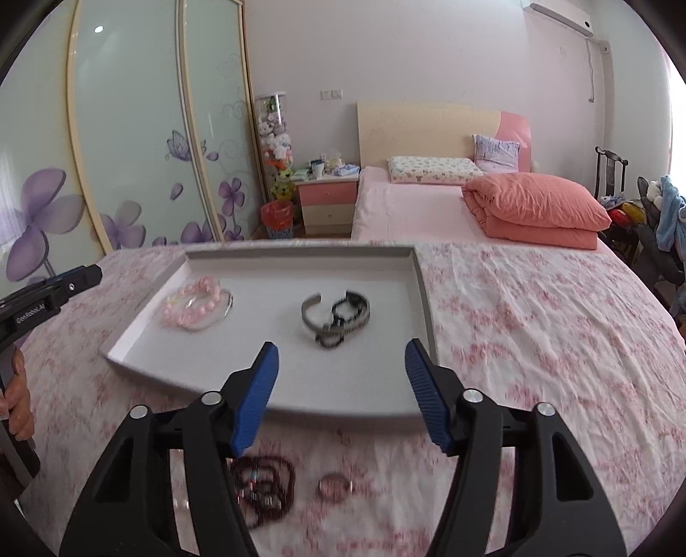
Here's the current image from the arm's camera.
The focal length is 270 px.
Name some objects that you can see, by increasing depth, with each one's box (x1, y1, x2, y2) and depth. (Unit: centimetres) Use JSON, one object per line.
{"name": "dark red cord bracelet", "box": [230, 455, 295, 529], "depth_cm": 12.7}
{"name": "small ring", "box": [318, 472, 353, 503], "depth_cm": 13.1}
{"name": "white tray", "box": [101, 245, 436, 418], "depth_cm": 20.4}
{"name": "pink bead bracelet", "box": [162, 276, 233, 330], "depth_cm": 29.0}
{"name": "pink folded quilt", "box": [463, 173, 611, 232], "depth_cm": 84.8}
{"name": "pink folded quilt", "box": [463, 188, 598, 250], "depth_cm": 98.7}
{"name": "floral pillow", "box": [388, 156, 484, 185], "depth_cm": 162.4}
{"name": "floral pillow", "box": [473, 135, 521, 174], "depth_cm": 165.8}
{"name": "red trash bin", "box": [260, 200, 295, 239], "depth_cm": 192.9}
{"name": "pink nightstand", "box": [294, 174, 359, 237], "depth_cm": 193.9}

